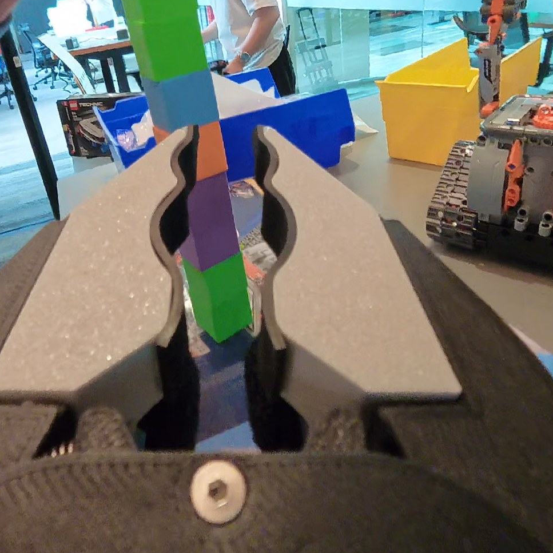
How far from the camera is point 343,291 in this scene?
83mm

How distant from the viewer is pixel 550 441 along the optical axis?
0.07 metres

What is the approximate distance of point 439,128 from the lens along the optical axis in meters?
0.53

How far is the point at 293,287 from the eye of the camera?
8.2cm

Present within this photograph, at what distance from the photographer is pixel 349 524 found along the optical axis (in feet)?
0.18

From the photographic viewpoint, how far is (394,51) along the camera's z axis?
316.8 centimetres

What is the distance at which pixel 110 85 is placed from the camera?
336.4 centimetres

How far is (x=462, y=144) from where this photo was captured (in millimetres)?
414

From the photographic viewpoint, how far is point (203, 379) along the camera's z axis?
25.1 cm

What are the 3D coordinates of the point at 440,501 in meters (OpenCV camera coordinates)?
(0.017, 0.022, 0.058)
